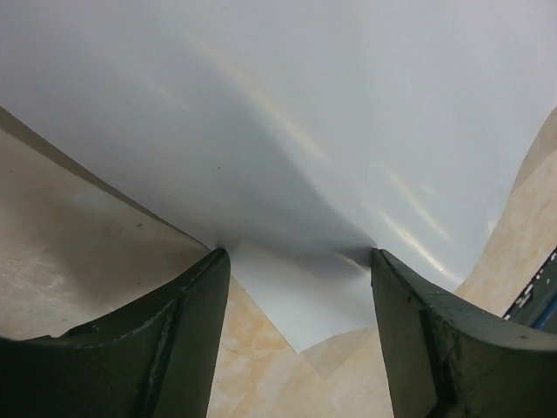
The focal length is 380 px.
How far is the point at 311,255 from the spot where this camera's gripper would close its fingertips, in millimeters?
21

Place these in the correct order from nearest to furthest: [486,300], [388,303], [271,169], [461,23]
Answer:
[388,303]
[271,169]
[461,23]
[486,300]

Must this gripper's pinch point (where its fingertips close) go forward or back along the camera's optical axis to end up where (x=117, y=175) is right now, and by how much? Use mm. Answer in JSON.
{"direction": "back", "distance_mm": 23}

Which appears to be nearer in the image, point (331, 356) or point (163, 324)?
point (163, 324)

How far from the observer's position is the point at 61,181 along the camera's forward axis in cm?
12.0

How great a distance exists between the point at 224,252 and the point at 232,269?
0.018m

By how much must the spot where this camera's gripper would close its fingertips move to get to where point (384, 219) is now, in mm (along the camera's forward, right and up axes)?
(35, 44, 14)

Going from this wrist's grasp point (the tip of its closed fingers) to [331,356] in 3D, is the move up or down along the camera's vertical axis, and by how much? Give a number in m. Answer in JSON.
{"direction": "down", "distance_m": 0.066}

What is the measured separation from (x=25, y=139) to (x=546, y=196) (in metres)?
0.328

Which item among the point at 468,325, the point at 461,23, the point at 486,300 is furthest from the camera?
the point at 486,300

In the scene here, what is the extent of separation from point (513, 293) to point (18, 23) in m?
0.361

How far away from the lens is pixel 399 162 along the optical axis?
17.7cm

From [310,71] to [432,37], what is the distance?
6.3cm

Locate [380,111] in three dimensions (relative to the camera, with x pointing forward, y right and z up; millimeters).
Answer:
(162, 45, 43)

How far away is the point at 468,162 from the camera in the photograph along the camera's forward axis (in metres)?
0.206

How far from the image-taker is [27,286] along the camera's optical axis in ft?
0.411

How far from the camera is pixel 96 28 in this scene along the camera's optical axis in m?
0.108

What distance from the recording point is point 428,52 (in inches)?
6.38

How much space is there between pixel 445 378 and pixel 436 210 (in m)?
0.146

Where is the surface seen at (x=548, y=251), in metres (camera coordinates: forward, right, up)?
(0.315, 0.238, -0.037)

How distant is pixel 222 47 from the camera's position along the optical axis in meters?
0.124

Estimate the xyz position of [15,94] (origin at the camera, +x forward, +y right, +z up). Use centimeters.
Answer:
(10.7, -7.2, 3.2)

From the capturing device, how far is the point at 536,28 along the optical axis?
0.199 m

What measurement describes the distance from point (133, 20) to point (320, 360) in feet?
0.606

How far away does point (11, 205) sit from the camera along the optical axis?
11.5 centimetres

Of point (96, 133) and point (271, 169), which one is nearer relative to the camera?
point (96, 133)

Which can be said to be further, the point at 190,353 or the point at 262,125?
the point at 262,125
